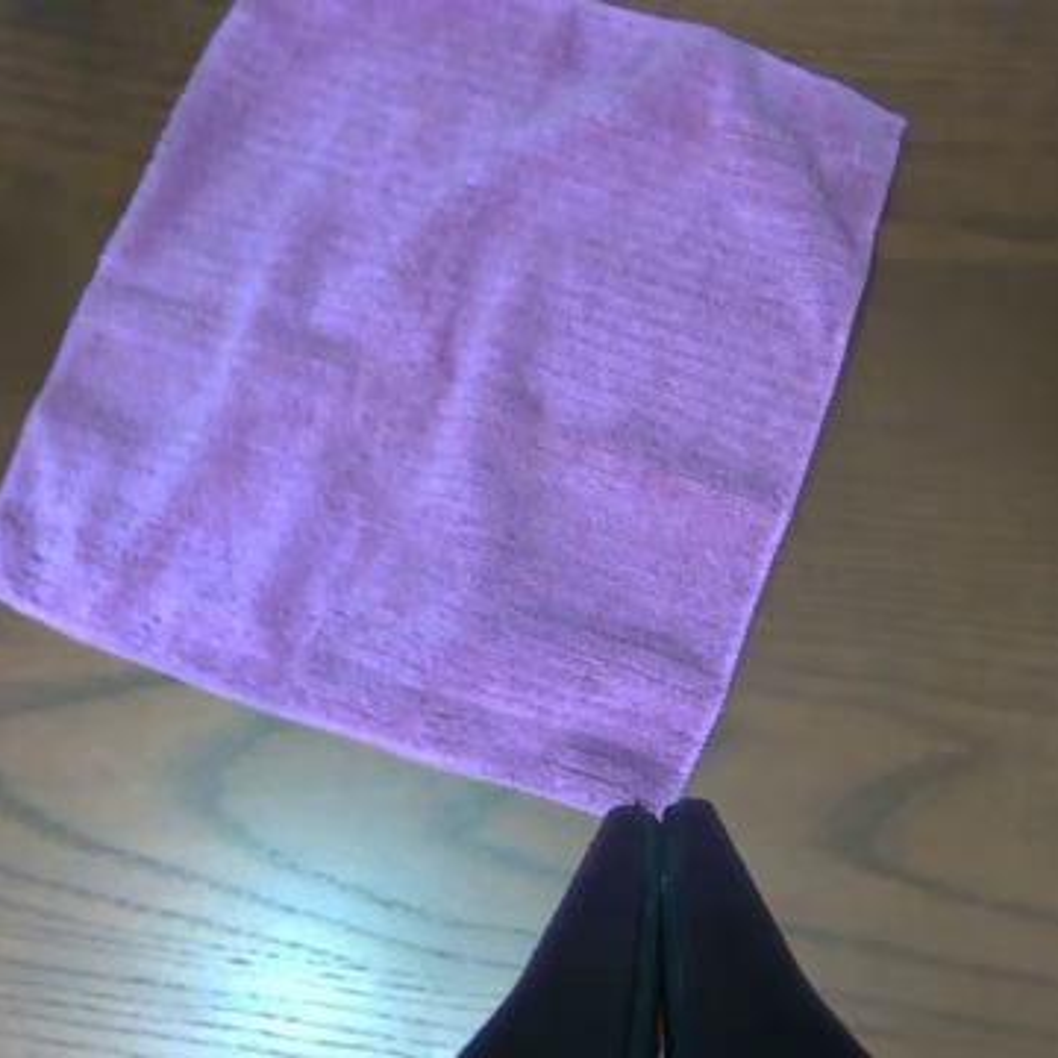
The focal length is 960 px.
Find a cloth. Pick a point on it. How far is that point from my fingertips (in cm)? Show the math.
Where the fingertips would meet: at (644, 875), depth ≈ 9.5 cm
Cloth: at (398, 498), depth ≈ 35.5 cm
Ahead = object depth - fingertip depth = 35.5 - 9.5 = 26.0 cm
Right of the fingertips ≈ -9.2 cm
Down from the fingertips ≈ -4.5 cm
Distance = sqrt(ahead^2 + right^2 + down^2) = sqrt(26.0^2 + (-9.2)^2 + (-4.5)^2) = 27.9 cm
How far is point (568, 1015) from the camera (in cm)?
5.7
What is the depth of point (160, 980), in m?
0.336
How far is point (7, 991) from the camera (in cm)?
33.8
